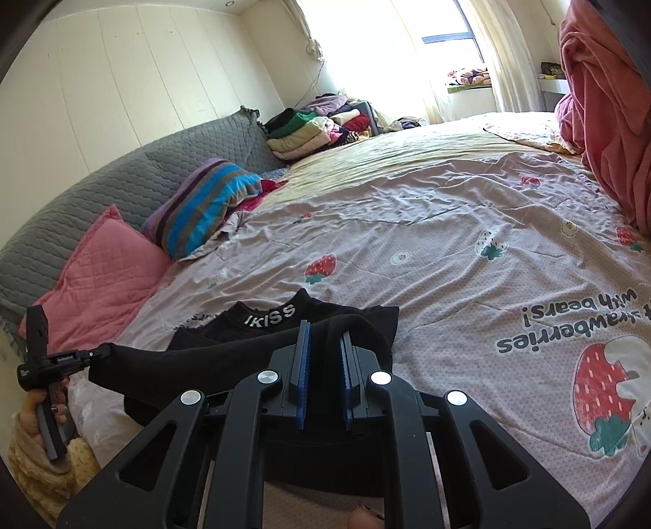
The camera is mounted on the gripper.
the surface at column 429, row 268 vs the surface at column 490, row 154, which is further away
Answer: surface at column 490, row 154
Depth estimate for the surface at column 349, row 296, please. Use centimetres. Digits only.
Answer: 36.0
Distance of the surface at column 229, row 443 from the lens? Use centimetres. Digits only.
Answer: 4.7
